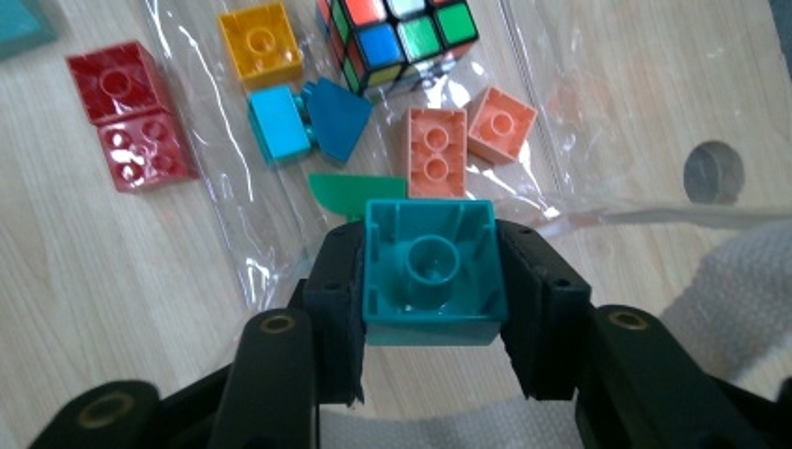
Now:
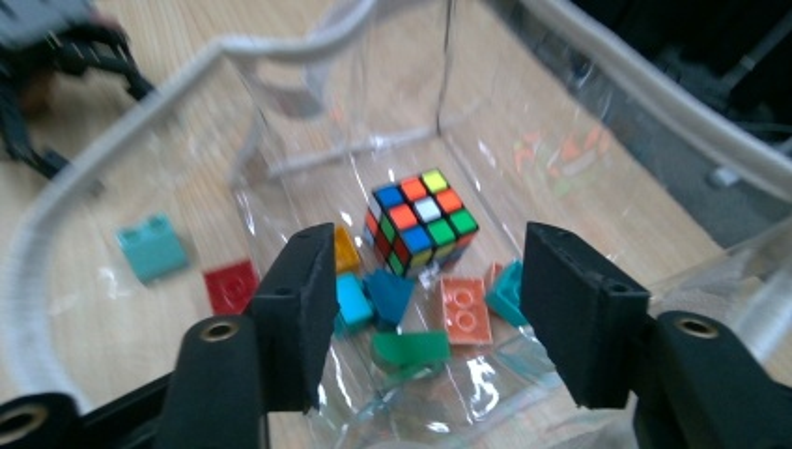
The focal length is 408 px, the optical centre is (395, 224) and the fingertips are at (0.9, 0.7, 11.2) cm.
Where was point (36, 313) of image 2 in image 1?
out of view
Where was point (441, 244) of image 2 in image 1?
[417, 58]
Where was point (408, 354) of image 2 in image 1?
[353, 203]
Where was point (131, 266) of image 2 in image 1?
out of view
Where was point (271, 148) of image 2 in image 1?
out of view
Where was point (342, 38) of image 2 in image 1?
out of view
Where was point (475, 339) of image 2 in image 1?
[445, 191]
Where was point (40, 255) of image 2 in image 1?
out of view
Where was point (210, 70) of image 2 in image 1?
out of view
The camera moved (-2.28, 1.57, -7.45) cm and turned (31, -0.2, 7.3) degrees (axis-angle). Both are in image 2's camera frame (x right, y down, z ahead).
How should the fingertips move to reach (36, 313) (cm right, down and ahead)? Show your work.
Same point in image 1: out of view, so can't triangulate
Depth ≈ 13.2 cm
Right of the camera = (x − centre x) × depth / focal length = (36 − 395) × 13.2 / 408 = -11.6 cm
Down from the camera = (y − centre y) × depth / focal length = (313 − 224) × 13.2 / 408 = 2.9 cm
Offset = (right, down, depth) − fingertips = (-11.6, 2.9, 13.2) − (0.9, 0.7, 11.2) = (-12.5, 2.2, 2.0) cm
Would closing now pinch that exact spot? no
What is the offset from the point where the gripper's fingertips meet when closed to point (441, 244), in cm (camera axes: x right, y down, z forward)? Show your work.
Same point in image 1: (417, 58)
Lens distortion: small
Without the rotation = (417, 58) rotated by (-31, 0.2, -7.3) degrees = (411, 286)
Shift in y = 286 − 244 = 42 px
Pixels from centre = 286 − 224 = 62 px
Depth = (focal length × move down − pixels from centre × move ahead) / shift = (408 × 1.57 − 62 × (-7.45)) / 42 = (640.56 − (-461.9)) / 42 = 1102.46 / 42 = 26.2 cm
Right of the camera = (x − centre x) × depth / focal length = (441 − 395) × 26.2 / 408 = 3.0 cm
Down from the camera = (y − centre y) × depth / focal length = (244 − 224) × 26.2 / 408 = 1.3 cm
Offset = (right, down, depth) − fingertips = (3.0, 1.3, 26.2) − (0.9, 0.7, 11.2) = (2.1, 0.6, 15.0) cm
Would closing now pinch that exact spot? no
